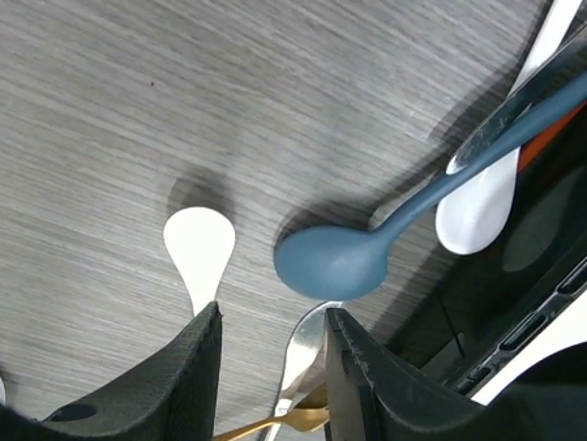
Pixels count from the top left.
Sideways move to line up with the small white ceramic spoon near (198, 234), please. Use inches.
Left 1.1 inches.
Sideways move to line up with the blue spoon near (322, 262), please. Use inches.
Right 0.6 inches.
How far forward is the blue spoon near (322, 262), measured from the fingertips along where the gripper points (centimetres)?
Roughly 3.7 centimetres.
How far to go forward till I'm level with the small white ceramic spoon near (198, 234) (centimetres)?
Roughly 3.9 centimetres.
